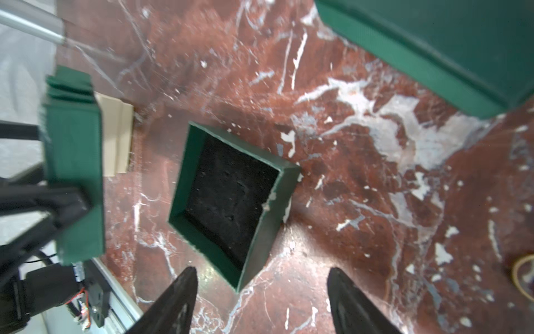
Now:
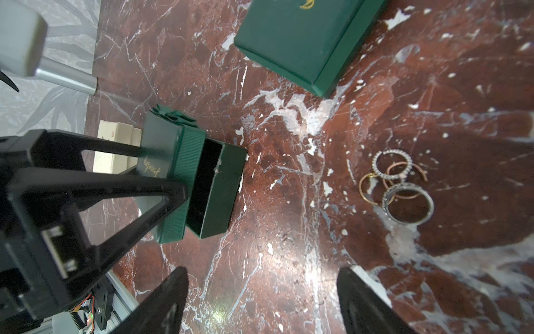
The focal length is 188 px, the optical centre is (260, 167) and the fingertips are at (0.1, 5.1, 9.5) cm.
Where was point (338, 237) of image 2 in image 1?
[452, 325]
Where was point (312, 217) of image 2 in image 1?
[407, 287]
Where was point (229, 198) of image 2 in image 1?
[272, 232]
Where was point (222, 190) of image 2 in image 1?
[267, 227]
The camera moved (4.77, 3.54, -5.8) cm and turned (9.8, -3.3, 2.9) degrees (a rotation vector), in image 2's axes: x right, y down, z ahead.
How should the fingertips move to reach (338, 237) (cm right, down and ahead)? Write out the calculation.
Same point in image 1: (452, 325)
Lens distortion: small
With the camera's turn undone = (452, 325) rotated by (-9.8, 3.3, -2.9) degrees = (528, 392)
Shift in x = 528 − 338 = 190 px
Pixels from centre = 528 − 260 = 268 px
Depth = (focal length × move right − pixels from centre × move ahead) ÷ shift = (188 × 4.77 − 268 × (-5.8)) ÷ 190 = (896.76 − (-1554.4)) ÷ 190 = 2451.16 ÷ 190 = 12.9 cm
Right of the camera ≈ 5.3 cm
Down from the camera ≈ 4.5 cm
From the fingertips = (right, down, depth) − fingertips = (5.3, 4.5, 12.9) − (0.1, 5.1, 9.5) = (5.2, -0.6, 3.4) cm
Would the fingertips close on that exact spot? no
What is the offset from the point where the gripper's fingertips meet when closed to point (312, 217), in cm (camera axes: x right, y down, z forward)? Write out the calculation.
Same point in image 1: (407, 287)
Lens distortion: small
With the camera's turn undone = (407, 287) rotated by (-9.8, 3.3, -2.9) degrees = (456, 337)
Shift in x = 456 − 312 = 144 px
Pixels from centre = 456 − 260 = 196 px
Depth = (focal length × move right − pixels from centre × move ahead) ÷ shift = (188 × 4.77 − 196 × (-5.8)) ÷ 144 = (896.76 − (-1136.8)) ÷ 144 = 2033.56 ÷ 144 = 14.1 cm
Right of the camera ≈ 3.9 cm
Down from the camera ≈ 3.5 cm
From the fingertips = (right, down, depth) − fingertips = (3.9, 3.5, 14.1) − (0.1, 5.1, 9.5) = (3.8, -1.6, 4.6) cm
Would the fingertips close on that exact spot? no
